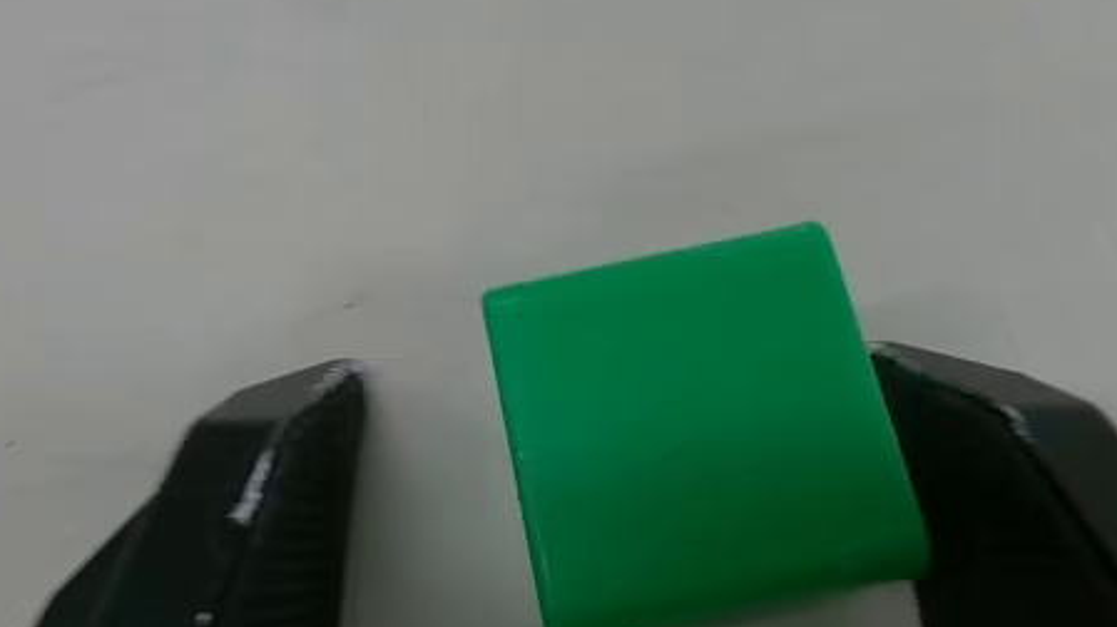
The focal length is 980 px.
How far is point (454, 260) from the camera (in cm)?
10.7
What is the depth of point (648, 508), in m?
0.077
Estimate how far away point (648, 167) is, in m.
0.109
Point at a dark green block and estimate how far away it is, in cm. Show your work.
Position in the image: (707, 459)
Opposite edges: (515, 472), (880, 396)
Size in pixels = √((880 - 515)² + (472 - 396)²) = 373 px
Real size ≈ 3.0 cm
Distance from the camera = focal length · real size / size in pixels = 980 · 3.0 / 373 = 7.9 cm
